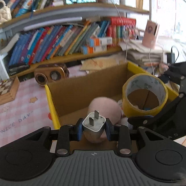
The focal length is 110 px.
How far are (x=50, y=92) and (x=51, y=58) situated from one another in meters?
0.407

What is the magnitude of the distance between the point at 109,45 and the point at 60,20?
327mm

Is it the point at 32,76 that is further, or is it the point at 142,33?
the point at 142,33

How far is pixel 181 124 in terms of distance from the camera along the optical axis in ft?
0.261

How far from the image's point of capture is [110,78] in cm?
29.1

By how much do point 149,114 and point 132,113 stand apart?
2.8 cm

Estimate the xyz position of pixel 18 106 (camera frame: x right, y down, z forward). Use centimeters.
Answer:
(-28.1, 4.9, 33.2)

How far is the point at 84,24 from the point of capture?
0.510 m

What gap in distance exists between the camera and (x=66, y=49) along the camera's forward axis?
0.558 metres

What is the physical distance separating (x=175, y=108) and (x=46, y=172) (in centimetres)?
14.5

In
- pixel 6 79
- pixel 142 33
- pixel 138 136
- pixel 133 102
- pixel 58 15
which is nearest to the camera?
pixel 138 136

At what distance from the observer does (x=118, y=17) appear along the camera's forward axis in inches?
22.37

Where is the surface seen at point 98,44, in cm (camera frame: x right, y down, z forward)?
(2.8, -26.9, 54.6)

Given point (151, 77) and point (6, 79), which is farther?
point (6, 79)

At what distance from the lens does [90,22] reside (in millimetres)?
521

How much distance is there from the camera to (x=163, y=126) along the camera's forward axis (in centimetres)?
9.8

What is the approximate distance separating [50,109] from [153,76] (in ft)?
0.638

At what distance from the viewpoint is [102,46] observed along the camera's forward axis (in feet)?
1.869

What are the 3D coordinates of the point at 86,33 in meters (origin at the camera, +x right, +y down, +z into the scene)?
(-0.039, -0.338, 0.539)

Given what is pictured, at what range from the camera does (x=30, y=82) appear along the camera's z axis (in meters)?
0.451

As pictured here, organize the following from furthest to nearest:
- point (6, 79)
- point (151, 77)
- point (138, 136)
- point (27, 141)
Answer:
point (6, 79) > point (151, 77) > point (138, 136) > point (27, 141)

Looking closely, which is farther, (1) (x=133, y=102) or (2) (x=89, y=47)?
(2) (x=89, y=47)

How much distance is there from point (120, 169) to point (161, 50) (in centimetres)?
61.3
